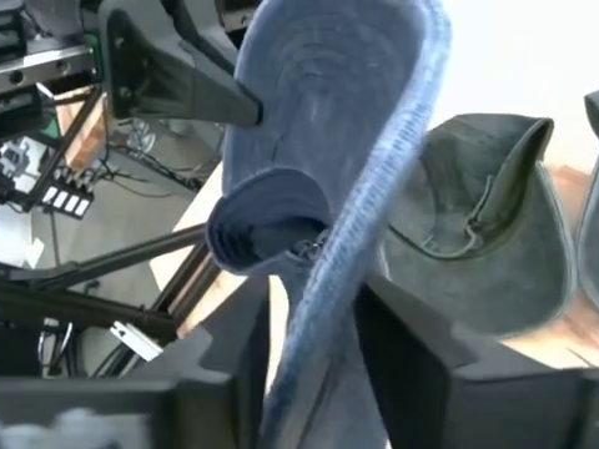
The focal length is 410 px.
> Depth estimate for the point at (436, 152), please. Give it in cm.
42.5 centimeters from the camera.
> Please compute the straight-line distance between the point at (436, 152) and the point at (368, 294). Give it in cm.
36.7 centimeters
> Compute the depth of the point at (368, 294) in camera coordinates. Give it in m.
About 0.092 meters.
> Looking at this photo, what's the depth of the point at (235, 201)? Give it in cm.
17.2 centimeters.
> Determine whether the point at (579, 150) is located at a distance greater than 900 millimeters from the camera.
No.
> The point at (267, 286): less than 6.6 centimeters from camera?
No.
